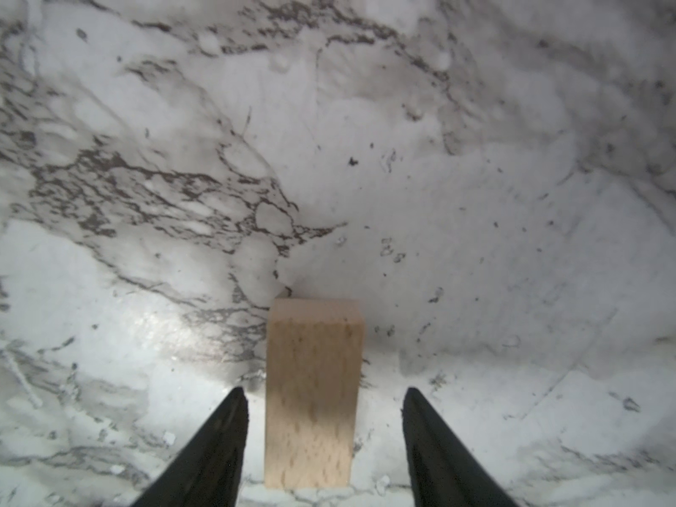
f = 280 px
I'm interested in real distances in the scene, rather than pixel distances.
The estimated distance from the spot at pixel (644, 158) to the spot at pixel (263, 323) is 5 inches.
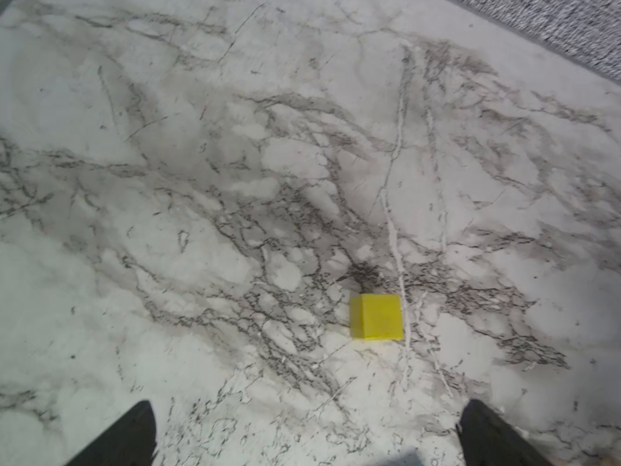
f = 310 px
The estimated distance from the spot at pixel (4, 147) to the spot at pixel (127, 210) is 4 inches.
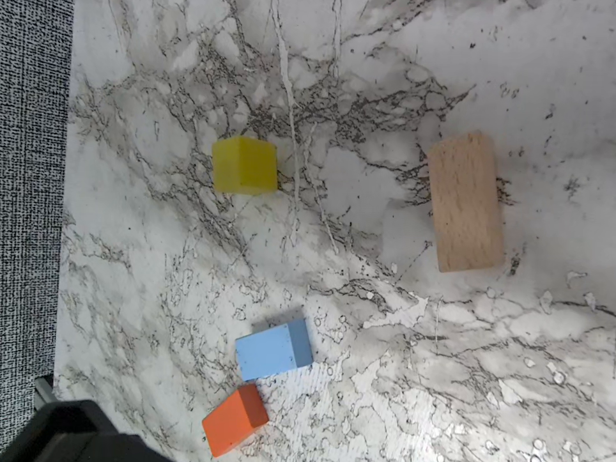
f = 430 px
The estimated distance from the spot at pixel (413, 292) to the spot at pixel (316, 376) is 4 inches.
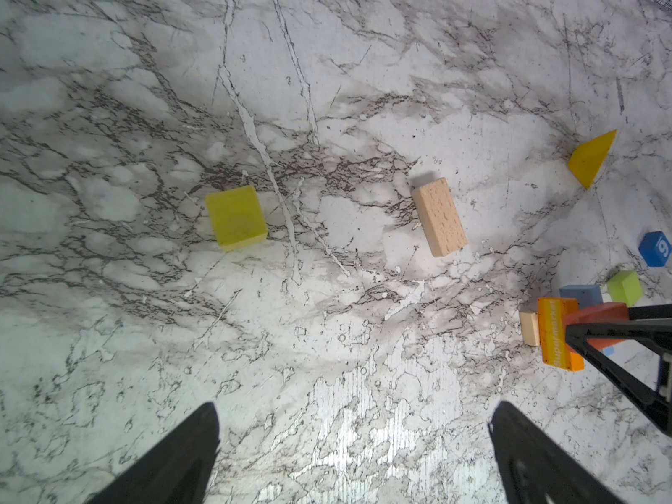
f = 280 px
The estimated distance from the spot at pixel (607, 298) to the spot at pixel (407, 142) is 12 inches.
